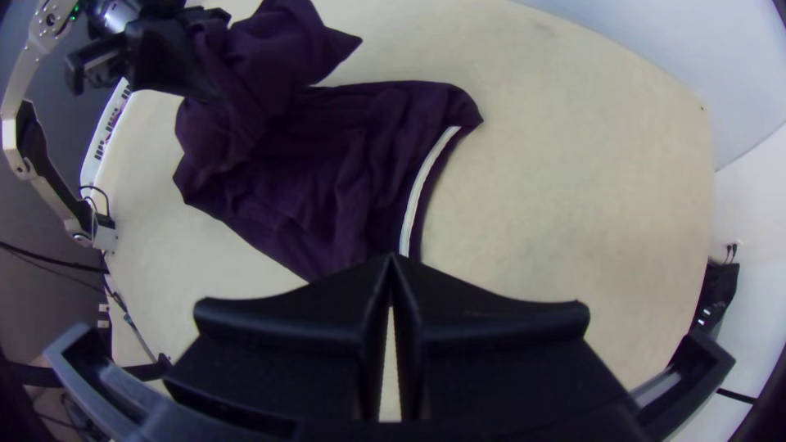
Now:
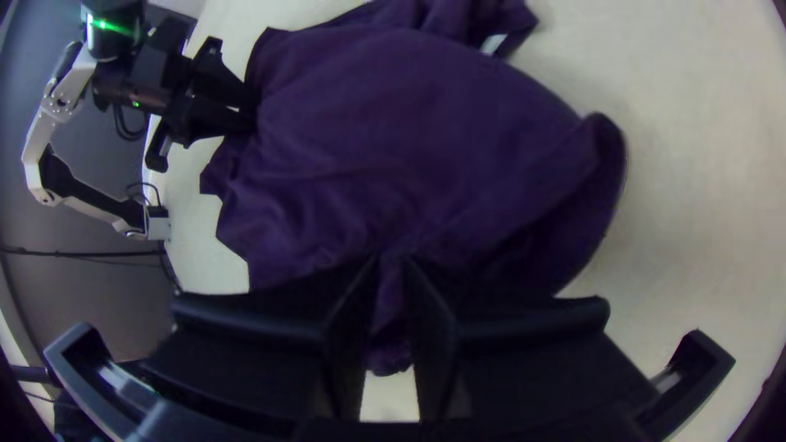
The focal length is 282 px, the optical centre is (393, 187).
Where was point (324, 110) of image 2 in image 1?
[326, 159]
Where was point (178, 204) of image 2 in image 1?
[130, 217]
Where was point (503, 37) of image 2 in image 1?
[458, 128]
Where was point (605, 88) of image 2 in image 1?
[518, 166]
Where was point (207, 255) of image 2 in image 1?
[164, 273]
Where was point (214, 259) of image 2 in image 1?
[176, 275]
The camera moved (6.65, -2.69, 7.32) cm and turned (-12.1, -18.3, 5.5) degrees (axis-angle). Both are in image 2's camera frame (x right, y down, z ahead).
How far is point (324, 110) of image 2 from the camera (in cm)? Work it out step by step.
Match in image 1: (326, 159)
Lens distortion: small
With the camera's turn undone = (326, 159) rotated by (12.1, 18.3, -5.5) degrees = (411, 100)
Disparity in x = 411 - 324 = 87 px
Pixels from centre = 411 - 393 = 18 px
Depth = (focal length · move right - pixels from centre · move ahead) / disparity = (282 · 6.65 - 18 · 7.32) / 87 = (1875.3 - 131.76) / 87 = 1743.54 / 87 = 20.0 cm
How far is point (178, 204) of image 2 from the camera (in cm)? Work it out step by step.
Match in image 1: (130, 217)
Lens distortion: too large to triangulate
Depth ≈ 44.7 cm
